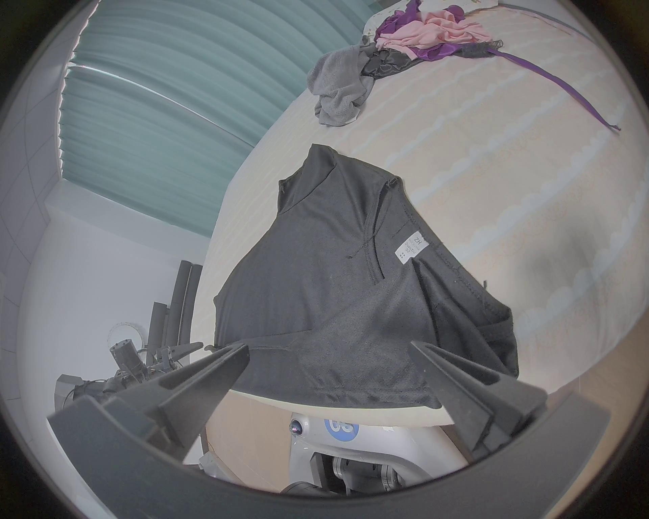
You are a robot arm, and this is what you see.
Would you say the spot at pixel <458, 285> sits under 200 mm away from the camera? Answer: Yep.
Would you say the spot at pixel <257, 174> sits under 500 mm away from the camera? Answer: Nope.
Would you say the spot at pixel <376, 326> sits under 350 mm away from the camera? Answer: Yep.
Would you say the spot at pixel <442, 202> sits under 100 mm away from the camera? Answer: Nope.
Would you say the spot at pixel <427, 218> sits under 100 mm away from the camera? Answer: Nope.
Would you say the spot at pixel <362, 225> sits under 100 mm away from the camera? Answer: Nope.
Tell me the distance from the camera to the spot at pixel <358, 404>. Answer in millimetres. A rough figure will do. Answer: About 141 mm.
